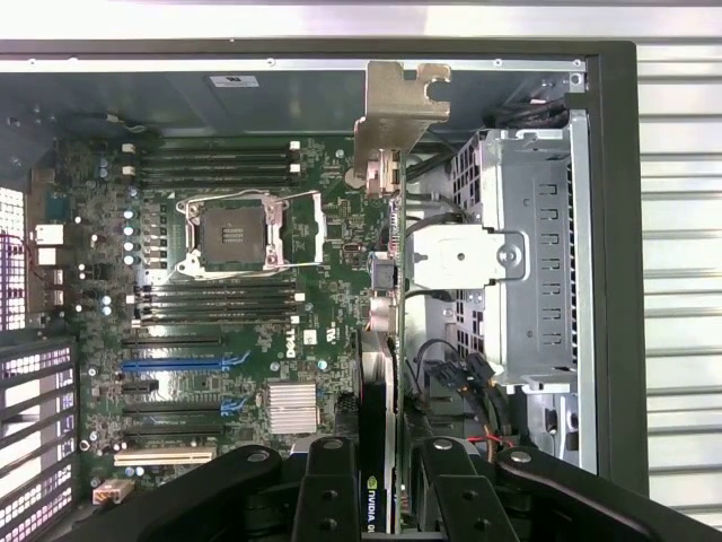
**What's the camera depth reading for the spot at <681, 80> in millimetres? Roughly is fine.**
432 mm.

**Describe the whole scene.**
A black robotic gripper holds an NVIDIA graphics card edge-on above an open computer case. Inside the case is a green Dell motherboard with a processor socket, memory slots and expansion slots, and a grey metal cage sits on the right. A ridged, light-coloured surface is visible beyond the case.

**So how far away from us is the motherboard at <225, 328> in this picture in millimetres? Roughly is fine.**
404 mm.

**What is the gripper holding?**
It is holding an NVIDIA graphics card with a metal bracket at its far end.

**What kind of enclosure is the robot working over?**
An open desktop computer case

